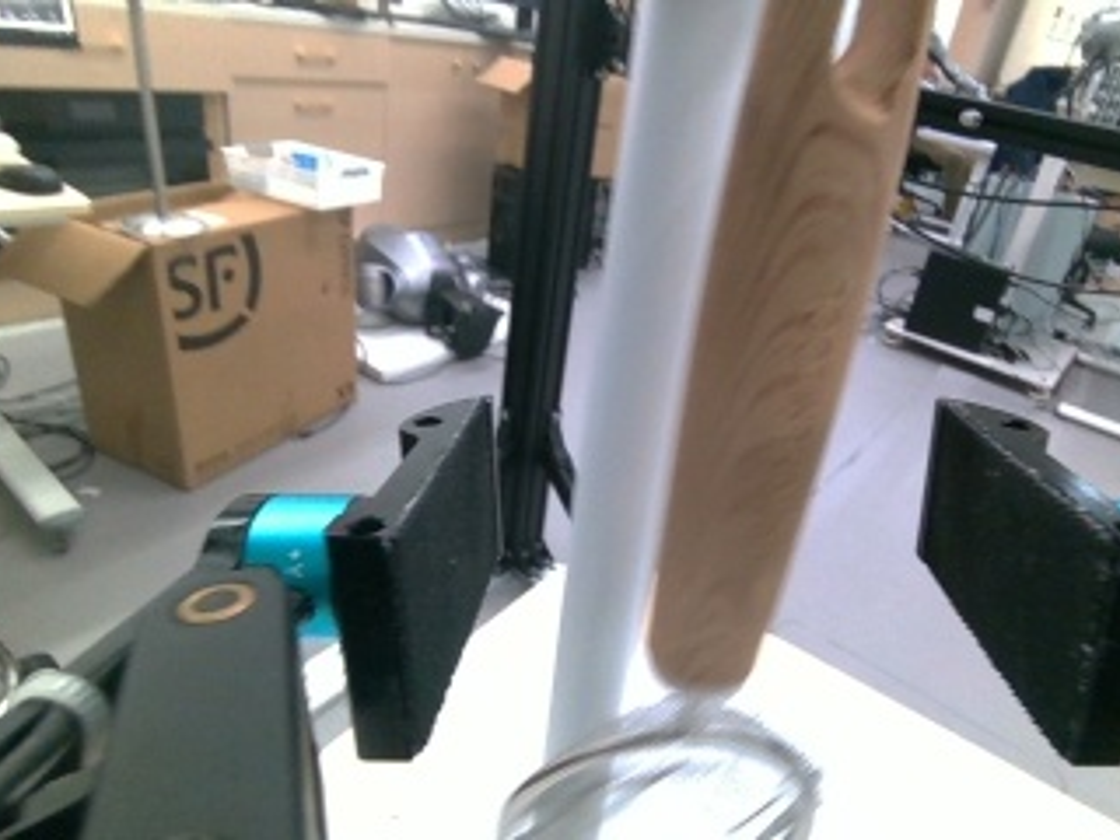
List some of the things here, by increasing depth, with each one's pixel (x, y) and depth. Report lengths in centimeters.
white plastic basket: [316, 176]; 161.1 cm
wooden drawer cabinet: [250, 47]; 223.4 cm
wooden drawer cabinet: [341, 117]; 254.5 cm
wooden drawer cabinet: [442, 124]; 288.7 cm

